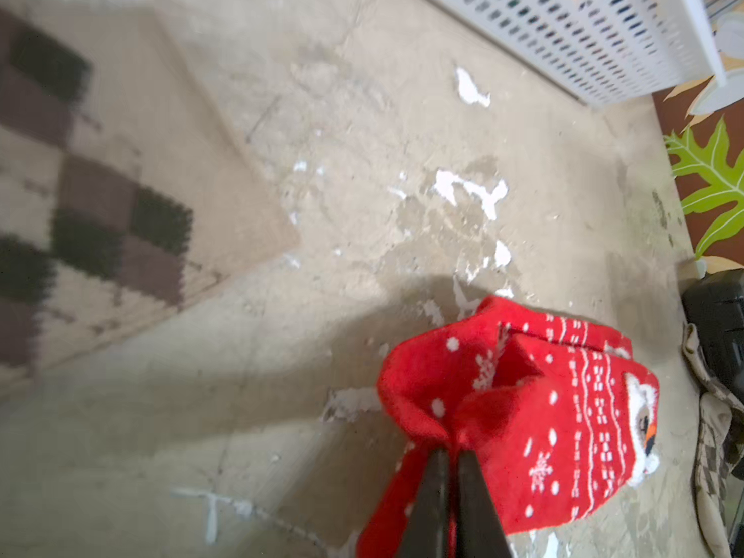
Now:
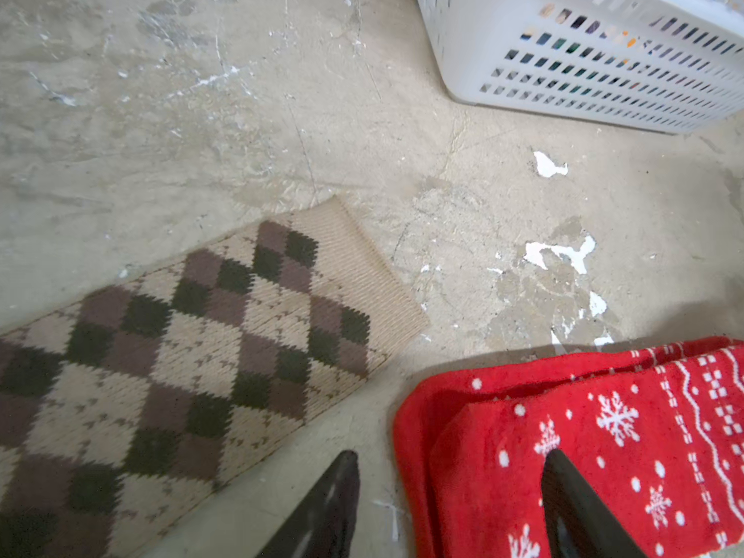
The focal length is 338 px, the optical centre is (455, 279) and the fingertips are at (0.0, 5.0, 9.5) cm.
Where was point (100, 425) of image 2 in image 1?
out of view
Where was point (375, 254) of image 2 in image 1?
[216, 123]
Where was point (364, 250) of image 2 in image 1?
[195, 110]
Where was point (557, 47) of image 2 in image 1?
out of view
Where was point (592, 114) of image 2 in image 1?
[522, 48]
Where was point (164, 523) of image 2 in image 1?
out of view
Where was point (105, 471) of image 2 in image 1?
out of view
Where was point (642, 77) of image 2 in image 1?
[582, 16]
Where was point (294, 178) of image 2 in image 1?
out of view
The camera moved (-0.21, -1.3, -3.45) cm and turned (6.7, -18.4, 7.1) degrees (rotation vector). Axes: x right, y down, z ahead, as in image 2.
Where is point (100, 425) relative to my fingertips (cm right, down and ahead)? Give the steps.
Match in image 1: out of view, so can't triangulate
Depth: about 9.9 cm
Right of the camera: about -10.4 cm
Down from the camera: about 4.0 cm
From the fingertips = (right, down, depth) - fingertips = (-10.4, 4.0, 9.9) - (0.0, 5.0, 9.5) = (-10.4, -1.0, 0.4) cm
Would the fingertips close on that exact spot? no
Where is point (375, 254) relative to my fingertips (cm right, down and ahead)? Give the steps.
Match in image 1: (216, 123)
Lens distortion: small
Without the rotation = (216, 123) rotated by (-6.7, 18.4, -7.1) degrees = (347, 207)
Parallax in y = 207 - 254 = -47 px
Pixels from centre = 207 - 279 = -72 px
Depth = (focal length * move down - pixels from centre * move ahead) / parallax = (338 * (-1.3) - (-72) * (-3.45)) / (-47) = (-439.4 - 248.4) / (-47) = -687.8 / (-47) = 14.6 cm
Right of the camera = (x - centre x) * depth / focal length = (375 - 455) * 14.6 / 338 = -3.5 cm
Down from the camera = (y - centre y) * depth / focal length = (254 - 279) * 14.6 / 338 = -1.1 cm
From the fingertips = (right, down, depth) - fingertips = (-3.5, -1.1, 14.6) - (0.0, 5.0, 9.5) = (-3.5, -6.1, 5.1) cm
Would the fingertips close on that exact spot? no
